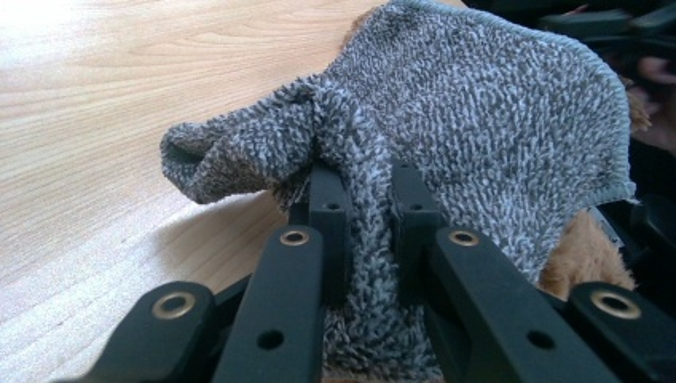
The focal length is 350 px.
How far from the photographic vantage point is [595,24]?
8.18 inches

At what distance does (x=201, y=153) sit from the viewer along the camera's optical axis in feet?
0.440

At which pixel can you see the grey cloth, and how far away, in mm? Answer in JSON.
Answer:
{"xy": [479, 120], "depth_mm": 121}

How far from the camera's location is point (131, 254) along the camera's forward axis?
16.1cm

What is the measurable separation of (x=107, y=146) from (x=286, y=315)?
0.174 meters

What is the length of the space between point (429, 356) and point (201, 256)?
12.8 centimetres

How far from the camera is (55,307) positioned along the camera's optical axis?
14.0 cm

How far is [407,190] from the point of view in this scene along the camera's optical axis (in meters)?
0.091

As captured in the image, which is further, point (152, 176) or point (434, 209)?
point (152, 176)

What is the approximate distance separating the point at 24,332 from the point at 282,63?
0.223 m

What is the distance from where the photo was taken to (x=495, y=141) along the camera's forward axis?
117 mm

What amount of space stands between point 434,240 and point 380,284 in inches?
0.74

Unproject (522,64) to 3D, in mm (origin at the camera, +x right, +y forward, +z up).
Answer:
(66, 123, 45)

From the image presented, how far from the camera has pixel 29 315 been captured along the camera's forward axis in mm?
136

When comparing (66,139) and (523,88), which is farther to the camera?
(66,139)

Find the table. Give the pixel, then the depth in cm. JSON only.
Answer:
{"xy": [120, 120], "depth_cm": 19.1}

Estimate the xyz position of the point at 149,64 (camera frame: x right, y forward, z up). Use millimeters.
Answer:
(-119, 216, 80)

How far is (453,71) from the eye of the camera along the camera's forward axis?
5.17 inches

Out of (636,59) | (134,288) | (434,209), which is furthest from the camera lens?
(636,59)

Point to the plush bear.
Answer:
(585, 259)
